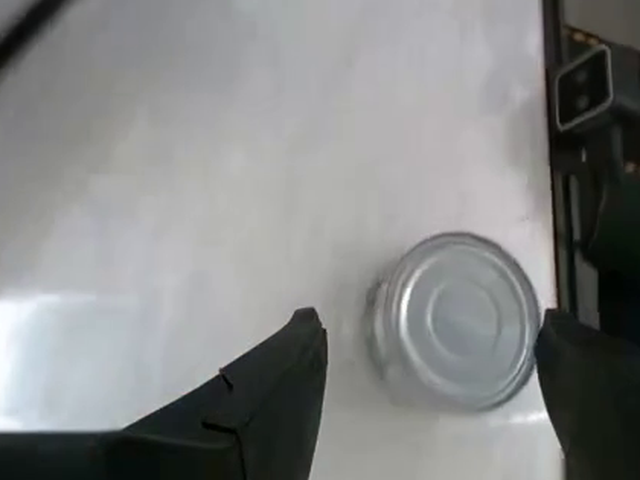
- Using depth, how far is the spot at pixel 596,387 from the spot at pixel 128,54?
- 25 centimetres
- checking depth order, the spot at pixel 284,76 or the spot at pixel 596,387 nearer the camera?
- the spot at pixel 596,387
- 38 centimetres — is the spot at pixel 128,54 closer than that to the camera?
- yes
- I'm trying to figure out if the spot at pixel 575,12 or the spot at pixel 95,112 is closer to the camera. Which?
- the spot at pixel 95,112
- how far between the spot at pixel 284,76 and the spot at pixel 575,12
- 171 centimetres
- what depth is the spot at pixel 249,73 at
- 27 centimetres
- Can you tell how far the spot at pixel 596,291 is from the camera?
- 30 centimetres
